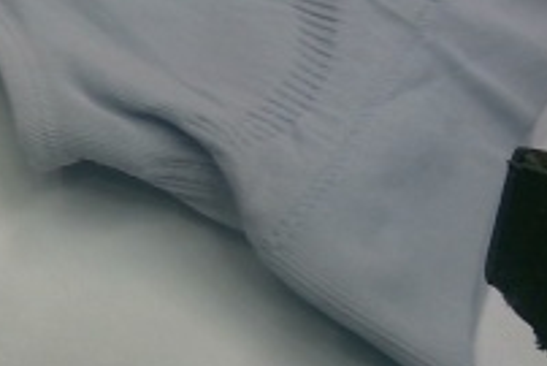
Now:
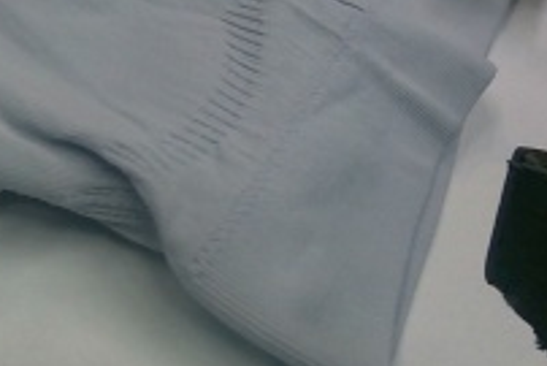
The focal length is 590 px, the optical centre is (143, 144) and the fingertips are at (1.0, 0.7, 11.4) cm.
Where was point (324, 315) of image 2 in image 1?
[403, 294]
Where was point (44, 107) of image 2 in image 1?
[124, 80]
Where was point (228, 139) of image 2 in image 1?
[304, 119]
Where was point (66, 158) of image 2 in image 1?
[146, 130]
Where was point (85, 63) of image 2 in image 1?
[159, 43]
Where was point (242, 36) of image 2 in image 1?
[315, 22]
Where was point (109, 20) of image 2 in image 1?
[183, 3]
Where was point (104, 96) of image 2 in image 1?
[179, 74]
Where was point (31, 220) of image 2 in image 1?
[102, 193]
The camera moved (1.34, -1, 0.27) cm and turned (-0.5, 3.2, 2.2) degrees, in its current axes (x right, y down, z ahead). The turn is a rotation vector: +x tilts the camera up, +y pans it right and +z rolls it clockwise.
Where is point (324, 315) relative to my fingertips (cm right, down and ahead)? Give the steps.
Same point in image 1: (403, 294)
Lens distortion: small
Without the rotation = (403, 294) rotated by (0.5, -3.2, -2.2) degrees = (369, 276)
Parallax in x = 369 - 324 = 45 px
Pixels from centre = 369 - 143 = 226 px
Depth = (focal length * move right - pixels from centre * move ahead) / parallax = (590 * 1.34 - 226 * 0.27) / 45 = (790.6 - 61.02) / 45 = 729.58 / 45 = 16.2 cm
Right of the camera = (x - centre x) * depth / focal length = (324 - 143) * 16.2 / 590 = 5.0 cm
Down from the camera = (y - centre y) * depth / focal length = (315 - 144) * 16.2 / 590 = 4.7 cm
From the fingertips = (right, down, depth) - fingertips = (5.0, 4.7, 16.2) - (1.0, 0.7, 11.4) = (4.0, 4.0, 4.8) cm
Between the fingers? no
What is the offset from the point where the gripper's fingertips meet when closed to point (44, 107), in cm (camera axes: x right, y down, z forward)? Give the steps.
Same point in image 1: (124, 80)
Lens distortion: small
Without the rotation = (124, 80) rotated by (0.5, -3.2, -2.2) degrees = (88, 76)
Parallax in x = 88 - 44 = 44 px
Pixels from centre = 88 - 143 = -55 px
Depth = (focal length * move right - pixels from centre * move ahead) / parallax = (590 * 1.34 - (-55) * 0.27) / 44 = (790.6 - (-14.85)) / 44 = 805.45 / 44 = 18.3 cm
Right of the camera = (x - centre x) * depth / focal length = (44 - 143) * 18.3 / 590 = -3.1 cm
Down from the camera = (y - centre y) * depth / focal length = (107 - 144) * 18.3 / 590 = -1.1 cm
From the fingertips = (right, down, depth) - fingertips = (-3.1, -1.1, 18.3) - (1.0, 0.7, 11.4) = (-4.1, -1.8, 6.9) cm
Between the fingers? no
